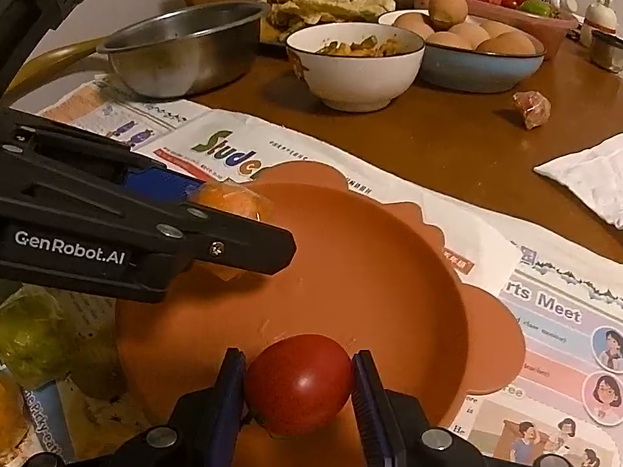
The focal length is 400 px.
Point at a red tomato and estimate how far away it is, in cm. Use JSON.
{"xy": [300, 382], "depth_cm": 10.4}
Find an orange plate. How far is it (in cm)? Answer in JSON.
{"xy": [369, 278], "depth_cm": 18.0}
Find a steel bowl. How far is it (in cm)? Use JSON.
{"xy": [195, 48], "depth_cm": 31.5}
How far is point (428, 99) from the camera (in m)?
0.33
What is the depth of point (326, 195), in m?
0.20
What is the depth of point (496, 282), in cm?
18.0
